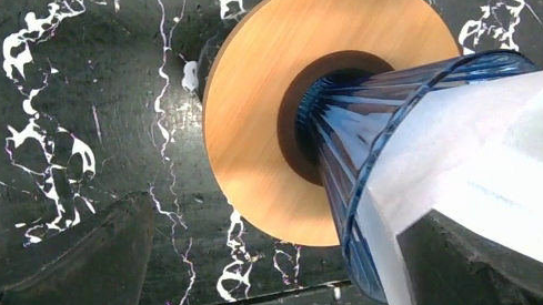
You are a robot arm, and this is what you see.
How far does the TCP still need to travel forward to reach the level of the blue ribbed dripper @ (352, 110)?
3.2 centimetres.
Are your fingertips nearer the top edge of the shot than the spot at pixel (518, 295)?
Yes.
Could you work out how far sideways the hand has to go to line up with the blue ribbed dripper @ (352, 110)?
Right by 2.7 centimetres.
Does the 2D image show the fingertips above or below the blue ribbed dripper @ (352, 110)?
Below.
